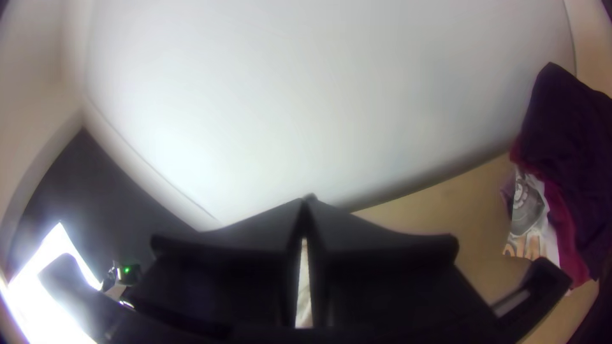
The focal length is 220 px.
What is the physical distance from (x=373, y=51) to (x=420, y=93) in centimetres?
15.1

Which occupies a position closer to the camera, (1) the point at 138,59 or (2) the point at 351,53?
(2) the point at 351,53

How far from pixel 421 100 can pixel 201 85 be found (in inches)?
24.15

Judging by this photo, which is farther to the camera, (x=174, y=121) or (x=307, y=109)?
(x=174, y=121)

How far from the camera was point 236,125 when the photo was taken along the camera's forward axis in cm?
66.3

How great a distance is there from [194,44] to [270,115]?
305 millimetres

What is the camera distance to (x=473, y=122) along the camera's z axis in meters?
0.455

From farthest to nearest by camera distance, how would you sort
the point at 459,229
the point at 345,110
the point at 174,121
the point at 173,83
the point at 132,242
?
the point at 132,242 > the point at 174,121 > the point at 173,83 > the point at 345,110 > the point at 459,229

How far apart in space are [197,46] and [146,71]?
29.6cm

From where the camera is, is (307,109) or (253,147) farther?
(253,147)

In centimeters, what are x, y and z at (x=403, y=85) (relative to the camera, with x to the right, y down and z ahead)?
(22.1, -13.9, 45.5)

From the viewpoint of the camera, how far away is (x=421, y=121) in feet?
1.641

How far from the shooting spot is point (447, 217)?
399 mm

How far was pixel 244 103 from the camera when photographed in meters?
0.599

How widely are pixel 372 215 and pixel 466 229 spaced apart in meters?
0.267

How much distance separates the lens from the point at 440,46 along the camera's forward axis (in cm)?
36.8

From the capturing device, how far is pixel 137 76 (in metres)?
0.625

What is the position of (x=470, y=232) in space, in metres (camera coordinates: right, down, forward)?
(0.339, 0.179, 0.332)

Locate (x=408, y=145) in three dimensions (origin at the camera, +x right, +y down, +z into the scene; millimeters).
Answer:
(279, -2, 558)

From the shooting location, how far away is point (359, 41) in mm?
416

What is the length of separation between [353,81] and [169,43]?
0.544m

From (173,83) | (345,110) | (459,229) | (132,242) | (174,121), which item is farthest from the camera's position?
(132,242)

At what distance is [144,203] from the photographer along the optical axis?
140.6cm
